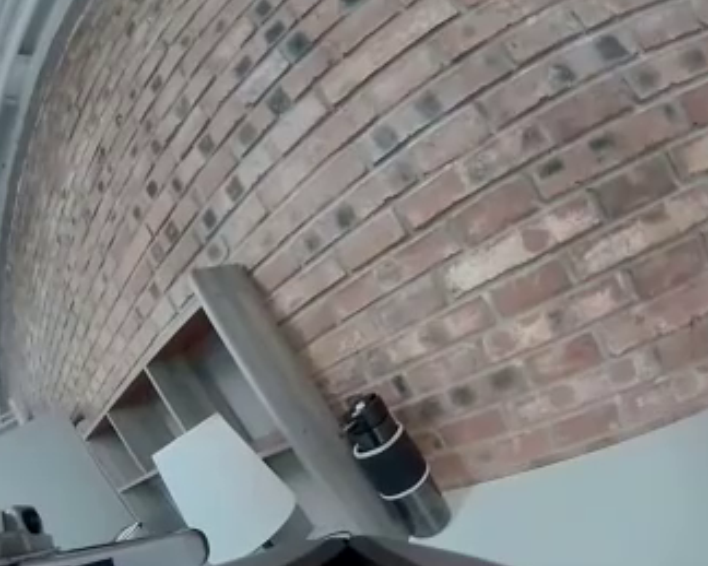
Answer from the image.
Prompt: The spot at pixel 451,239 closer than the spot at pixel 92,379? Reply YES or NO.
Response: YES

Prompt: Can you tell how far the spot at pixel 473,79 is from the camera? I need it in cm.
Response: 43.7cm

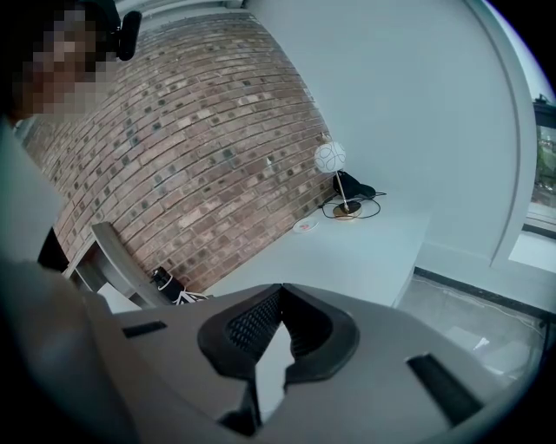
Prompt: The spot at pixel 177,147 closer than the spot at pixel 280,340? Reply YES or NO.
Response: NO

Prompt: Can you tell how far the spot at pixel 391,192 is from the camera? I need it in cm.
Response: 61.0cm

